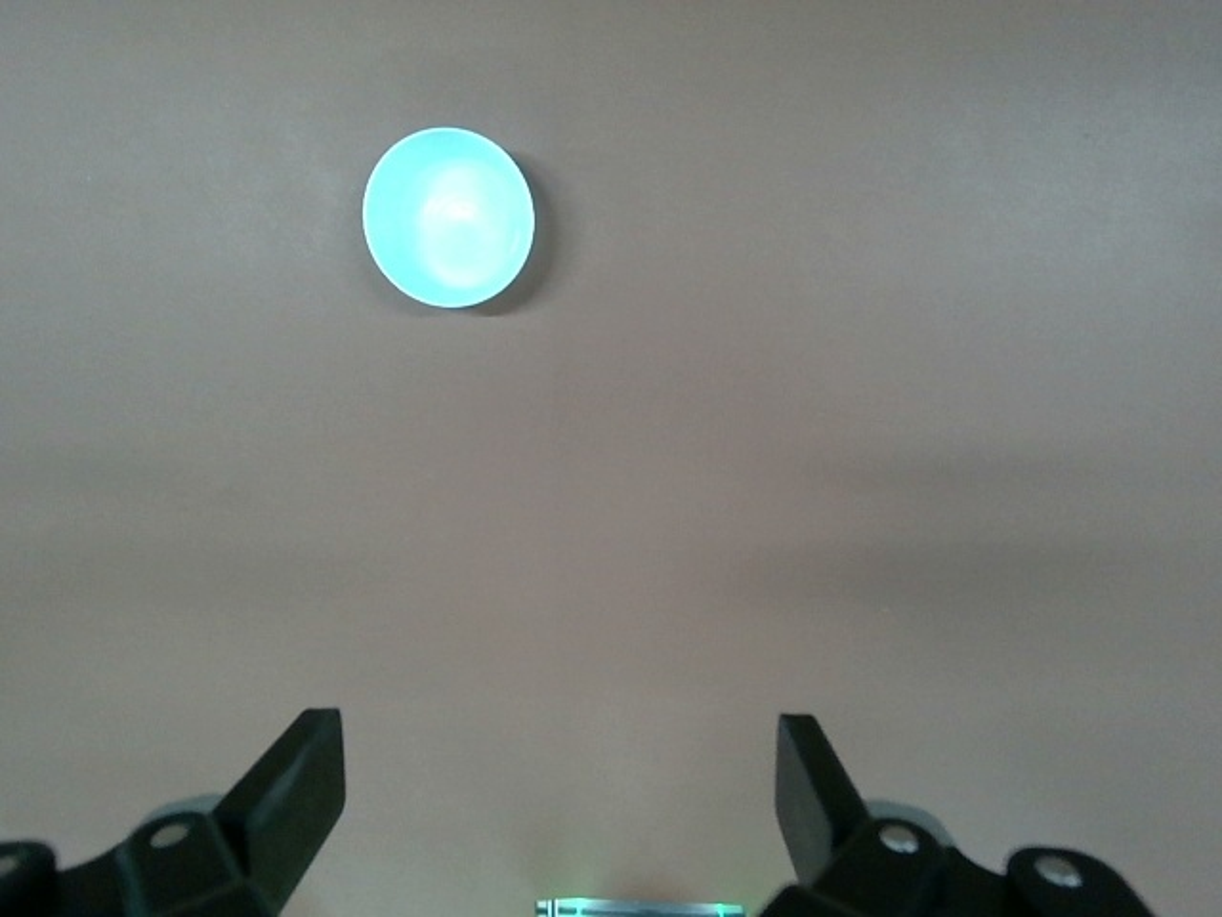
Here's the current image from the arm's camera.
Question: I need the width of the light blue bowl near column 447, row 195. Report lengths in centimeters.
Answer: approx. 12.0 cm

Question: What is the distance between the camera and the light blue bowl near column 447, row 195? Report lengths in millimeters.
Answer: approx. 539 mm

